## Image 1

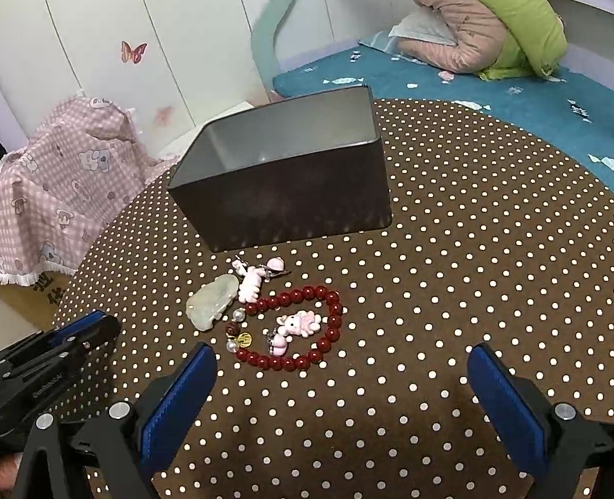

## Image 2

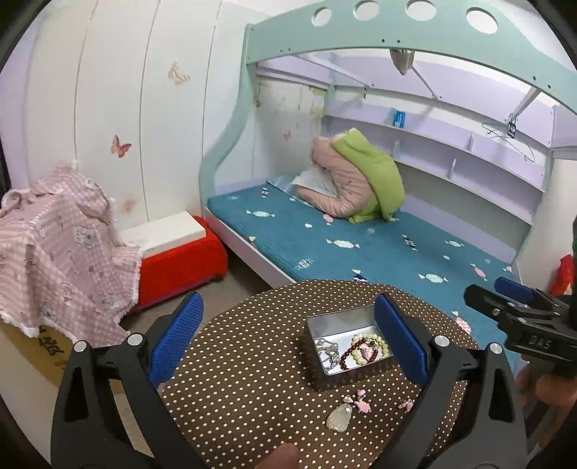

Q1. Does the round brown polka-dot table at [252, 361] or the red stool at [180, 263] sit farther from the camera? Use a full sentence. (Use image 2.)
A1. Of the round brown polka-dot table at [252, 361] and the red stool at [180, 263], the camera is farther from the red stool.

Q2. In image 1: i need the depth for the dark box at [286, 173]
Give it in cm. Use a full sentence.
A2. The dark box at [286, 173] lies at roughly 17.9 cm from the camera.

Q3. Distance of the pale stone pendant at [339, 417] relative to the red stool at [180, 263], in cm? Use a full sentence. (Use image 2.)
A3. The distance separating the red stool at [180, 263] and the pale stone pendant at [339, 417] is roughly 109.6 cm.

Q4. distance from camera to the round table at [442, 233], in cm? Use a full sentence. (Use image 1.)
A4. Looking through the camera, the round table at [442, 233] is about 19.1 cm away.

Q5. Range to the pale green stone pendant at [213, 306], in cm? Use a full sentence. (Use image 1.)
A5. In camera coordinates, the pale green stone pendant at [213, 306] has a depth of 19.7 cm.

